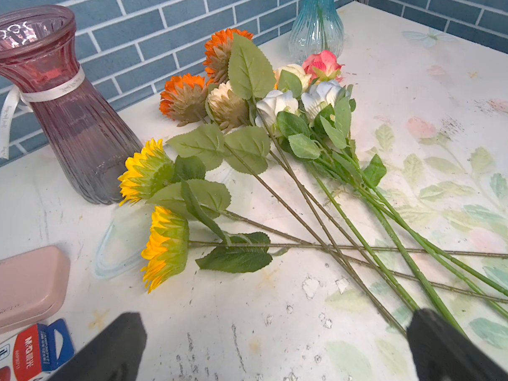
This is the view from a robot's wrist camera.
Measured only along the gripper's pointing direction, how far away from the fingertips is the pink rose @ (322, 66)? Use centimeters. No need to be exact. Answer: 44 centimeters in the pointing direction.
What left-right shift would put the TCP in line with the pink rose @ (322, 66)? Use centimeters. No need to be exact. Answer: Best guess: 8 centimeters right.
